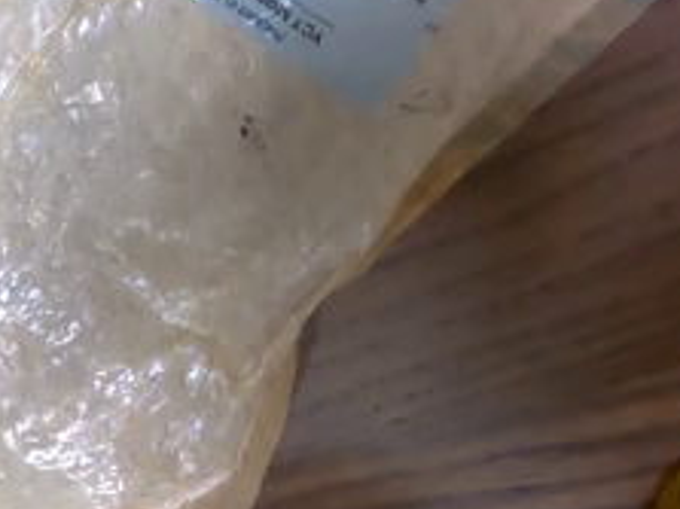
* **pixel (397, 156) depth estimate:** 203 mm
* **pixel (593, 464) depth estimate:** 253 mm
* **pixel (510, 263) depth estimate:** 240 mm
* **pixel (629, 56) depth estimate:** 226 mm
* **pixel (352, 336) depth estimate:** 246 mm
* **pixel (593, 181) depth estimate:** 234 mm
